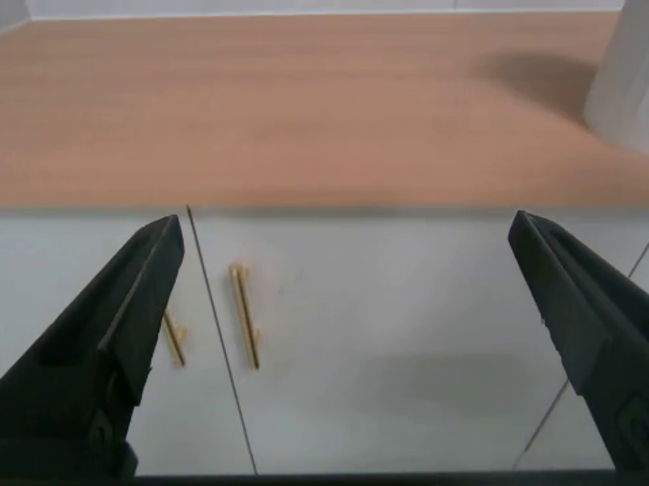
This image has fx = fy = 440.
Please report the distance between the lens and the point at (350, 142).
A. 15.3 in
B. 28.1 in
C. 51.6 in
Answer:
A. 15.3 in
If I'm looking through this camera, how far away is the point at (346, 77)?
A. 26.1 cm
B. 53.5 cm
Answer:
B. 53.5 cm
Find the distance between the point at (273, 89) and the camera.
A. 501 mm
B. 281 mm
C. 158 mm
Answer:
A. 501 mm
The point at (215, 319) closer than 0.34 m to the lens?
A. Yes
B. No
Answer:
B. No
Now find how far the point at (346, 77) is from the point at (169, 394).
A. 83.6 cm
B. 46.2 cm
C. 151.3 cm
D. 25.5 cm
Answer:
B. 46.2 cm
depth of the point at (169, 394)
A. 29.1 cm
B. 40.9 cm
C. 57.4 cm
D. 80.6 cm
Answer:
C. 57.4 cm
